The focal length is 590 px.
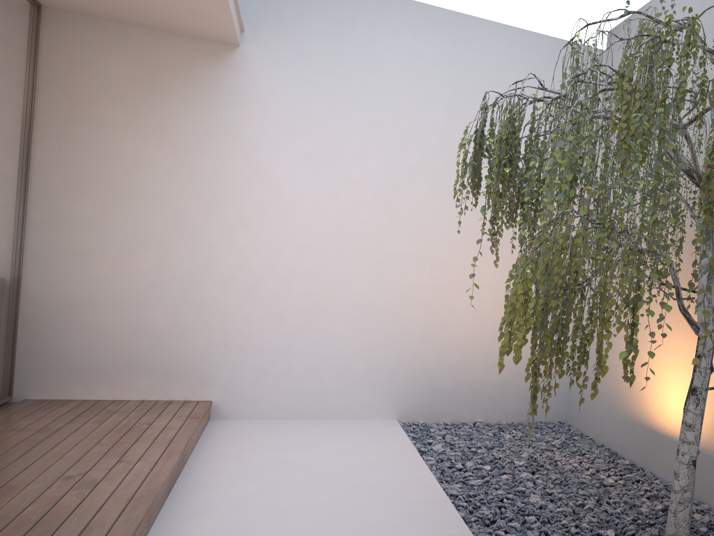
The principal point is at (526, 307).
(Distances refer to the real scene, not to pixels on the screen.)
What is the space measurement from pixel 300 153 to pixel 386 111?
71 centimetres

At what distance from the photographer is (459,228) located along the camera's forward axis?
4.69 m

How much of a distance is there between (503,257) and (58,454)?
309 cm

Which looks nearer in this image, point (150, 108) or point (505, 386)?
point (150, 108)

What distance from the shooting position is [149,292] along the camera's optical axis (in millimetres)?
3948

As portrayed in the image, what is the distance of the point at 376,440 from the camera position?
399 centimetres

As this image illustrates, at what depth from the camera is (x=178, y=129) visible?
394 centimetres

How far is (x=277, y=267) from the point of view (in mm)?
4221

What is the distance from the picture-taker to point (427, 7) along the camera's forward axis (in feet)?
14.7

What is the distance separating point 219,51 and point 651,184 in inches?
138

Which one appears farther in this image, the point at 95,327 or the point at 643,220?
the point at 95,327

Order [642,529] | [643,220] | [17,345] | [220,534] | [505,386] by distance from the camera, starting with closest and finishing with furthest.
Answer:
[643,220], [220,534], [642,529], [17,345], [505,386]

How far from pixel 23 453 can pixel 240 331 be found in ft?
4.98

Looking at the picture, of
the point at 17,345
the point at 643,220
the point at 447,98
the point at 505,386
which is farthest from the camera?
the point at 505,386

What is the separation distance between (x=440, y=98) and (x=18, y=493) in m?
3.50

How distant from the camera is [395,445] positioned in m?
3.91

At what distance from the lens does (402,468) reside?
346cm

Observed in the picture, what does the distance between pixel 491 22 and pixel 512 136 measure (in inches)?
104

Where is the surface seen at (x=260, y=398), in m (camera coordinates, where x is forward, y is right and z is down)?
(4.25, -1.88, 0.65)

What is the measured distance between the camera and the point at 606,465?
400 cm

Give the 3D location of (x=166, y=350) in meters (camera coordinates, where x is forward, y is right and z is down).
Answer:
(4.01, -2.42, 0.29)

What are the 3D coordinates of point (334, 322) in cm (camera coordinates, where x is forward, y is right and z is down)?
(439, -140, 11)

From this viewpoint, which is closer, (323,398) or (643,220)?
(643,220)
